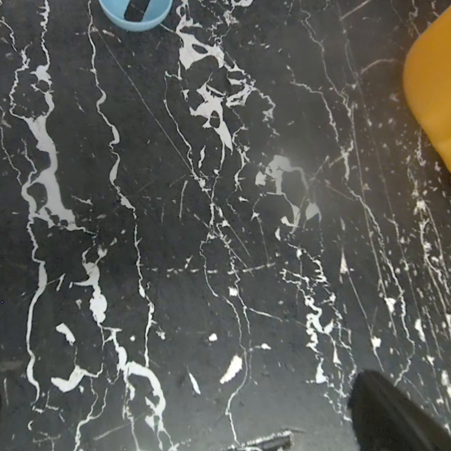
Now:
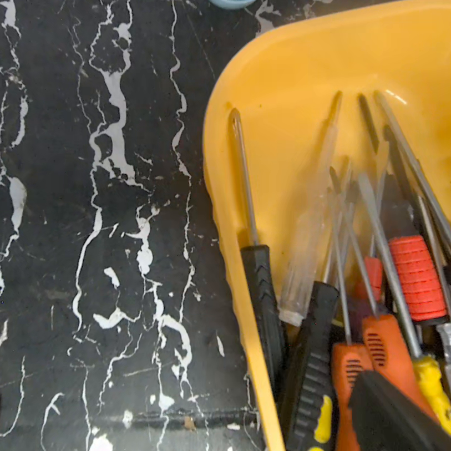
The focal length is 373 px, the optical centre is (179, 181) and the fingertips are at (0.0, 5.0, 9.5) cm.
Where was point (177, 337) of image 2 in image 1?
[146, 384]
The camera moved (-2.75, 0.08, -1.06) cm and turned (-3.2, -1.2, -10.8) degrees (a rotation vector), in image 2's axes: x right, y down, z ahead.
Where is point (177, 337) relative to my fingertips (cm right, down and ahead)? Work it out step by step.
Match in image 1: (146, 384)
Lens distortion: small
Without the rotation = (146, 384) rotated by (3.2, 1.2, 10.8) degrees = (120, 349)
Disparity in x = 120 - 177 = -57 px
Pixels from centre = 120 - 179 = -59 px
Depth = (focal length * move right - pixels from centre * move ahead) / disparity = (373 * (-2.75) - (-59) * (-1.06)) / (-57) = (-1025.75 - 62.54) / (-57) = -1088.29 / (-57) = 19.1 cm
Right of the camera ~ -0.1 cm
Down from the camera ~ 7.5 cm
From the fingertips = (right, down, depth) - fingertips = (-0.1, 7.5, 19.1) - (0.0, 5.0, 9.5) = (-0.1, 2.5, 9.6) cm
Would the fingertips close on that exact spot? no
